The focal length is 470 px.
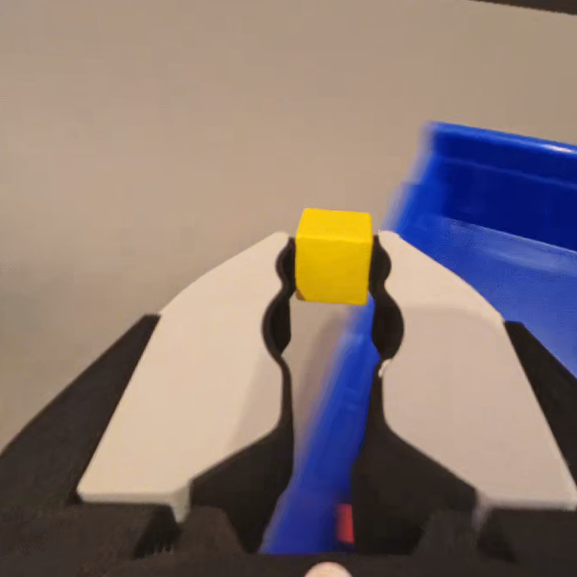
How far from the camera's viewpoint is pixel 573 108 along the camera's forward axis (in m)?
0.299

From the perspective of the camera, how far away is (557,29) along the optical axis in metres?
0.312

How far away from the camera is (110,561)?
0.059m

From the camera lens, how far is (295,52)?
379 millimetres

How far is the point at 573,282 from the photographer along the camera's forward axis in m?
0.276

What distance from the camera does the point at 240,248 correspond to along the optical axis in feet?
1.180

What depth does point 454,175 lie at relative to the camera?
0.256m

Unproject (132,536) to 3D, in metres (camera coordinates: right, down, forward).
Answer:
(-0.018, 0.030, 0.061)

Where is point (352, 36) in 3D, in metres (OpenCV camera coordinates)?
(0.056, -0.204, 0.365)

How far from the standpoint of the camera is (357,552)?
27.0 centimetres

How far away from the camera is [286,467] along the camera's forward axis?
0.080 meters
